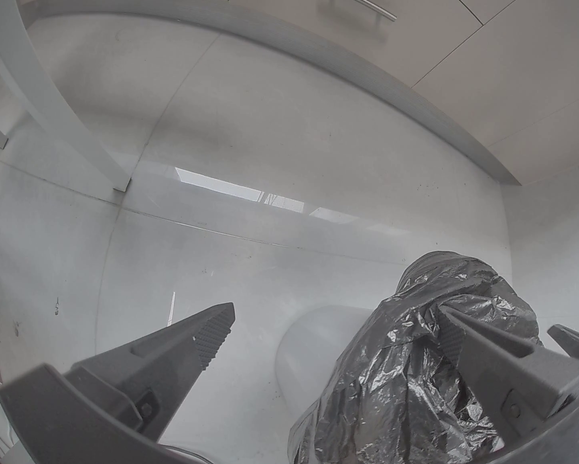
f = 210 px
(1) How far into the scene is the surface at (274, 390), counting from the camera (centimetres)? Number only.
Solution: 29.9
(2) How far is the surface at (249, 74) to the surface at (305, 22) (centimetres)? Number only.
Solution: 15.9
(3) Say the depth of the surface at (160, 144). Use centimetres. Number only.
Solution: 30.6
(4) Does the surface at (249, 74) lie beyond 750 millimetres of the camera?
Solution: No.
